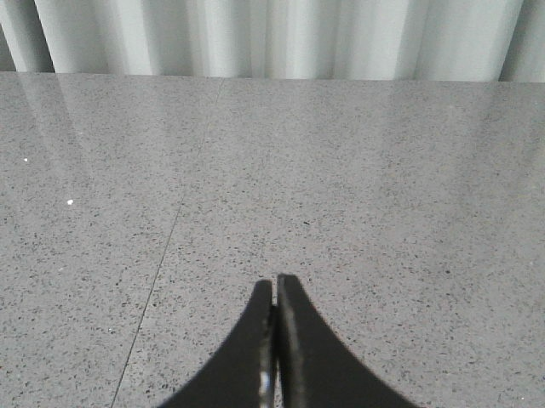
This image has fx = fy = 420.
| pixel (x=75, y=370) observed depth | 27.7 centimetres. |
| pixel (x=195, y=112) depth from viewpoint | 58.0 centimetres. |
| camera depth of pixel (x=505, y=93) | 63.8 centimetres. |
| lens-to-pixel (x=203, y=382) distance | 6.8 centimetres. |
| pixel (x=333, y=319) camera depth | 30.9 centimetres. |
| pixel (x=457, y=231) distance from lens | 38.6 centimetres. |
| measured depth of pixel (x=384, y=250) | 36.6 centimetres. |
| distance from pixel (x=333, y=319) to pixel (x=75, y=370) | 17.8 centimetres. |
